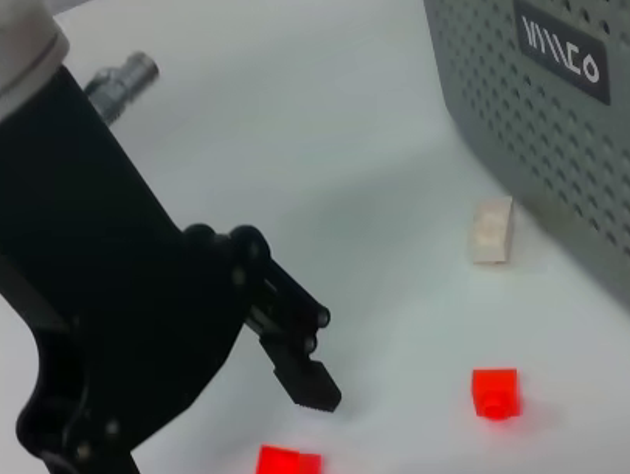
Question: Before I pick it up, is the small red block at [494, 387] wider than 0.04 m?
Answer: Nope.

